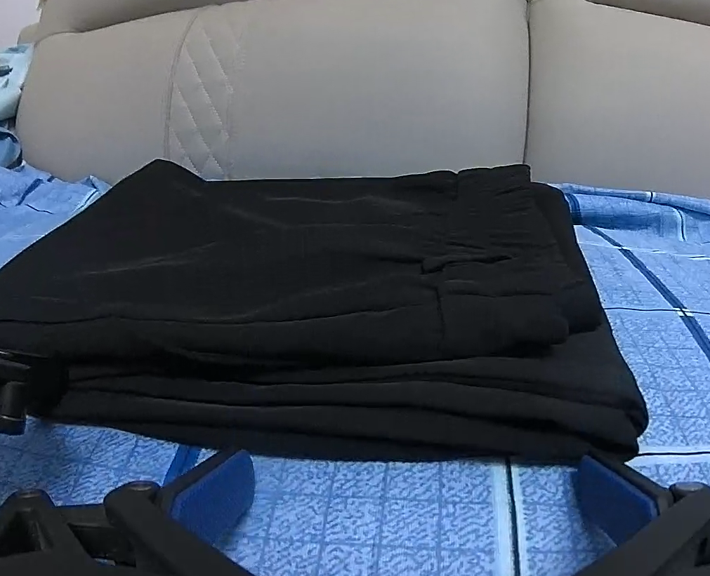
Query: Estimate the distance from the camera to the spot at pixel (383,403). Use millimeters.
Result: 160 mm
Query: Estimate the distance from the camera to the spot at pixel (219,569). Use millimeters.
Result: 64 mm
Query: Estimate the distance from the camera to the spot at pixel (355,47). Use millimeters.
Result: 491 mm
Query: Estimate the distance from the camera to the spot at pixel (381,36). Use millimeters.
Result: 489 mm
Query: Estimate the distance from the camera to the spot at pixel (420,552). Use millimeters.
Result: 128 mm
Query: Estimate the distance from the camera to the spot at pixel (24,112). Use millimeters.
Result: 608 mm
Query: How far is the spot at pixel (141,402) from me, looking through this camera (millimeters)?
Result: 173 mm
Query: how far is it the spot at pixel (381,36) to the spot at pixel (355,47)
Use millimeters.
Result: 29 mm
